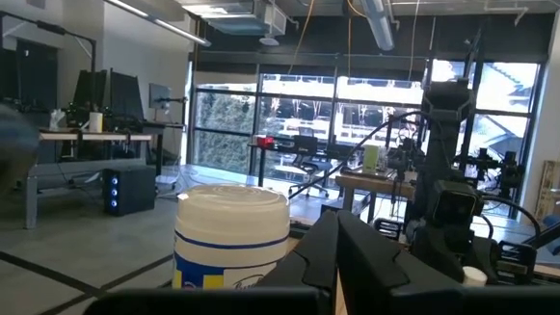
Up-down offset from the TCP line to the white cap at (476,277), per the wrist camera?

5.3 in down

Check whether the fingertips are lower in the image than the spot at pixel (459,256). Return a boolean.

false

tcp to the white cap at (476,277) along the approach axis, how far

approximately 5.3 in

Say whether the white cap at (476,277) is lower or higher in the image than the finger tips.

lower

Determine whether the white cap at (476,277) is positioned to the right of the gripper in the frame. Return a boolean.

true

